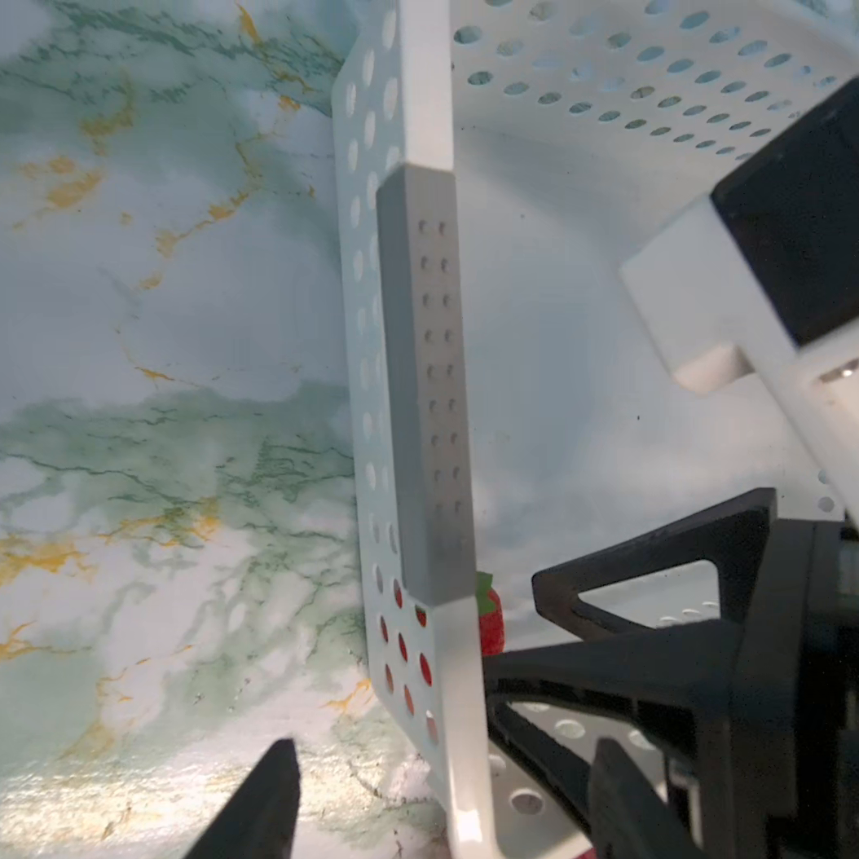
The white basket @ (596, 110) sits 220 mm from the gripper's fingertips.
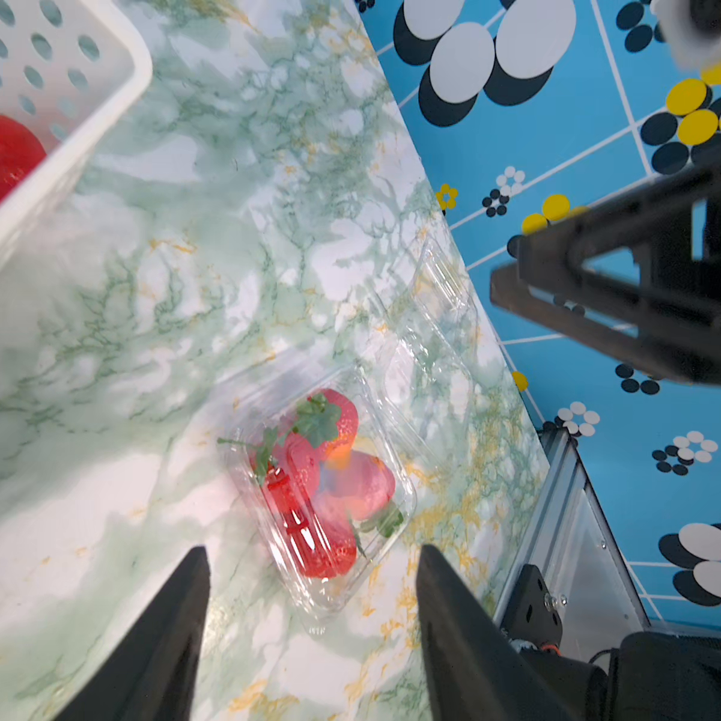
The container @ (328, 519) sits 118 mm from the gripper's fingertips.
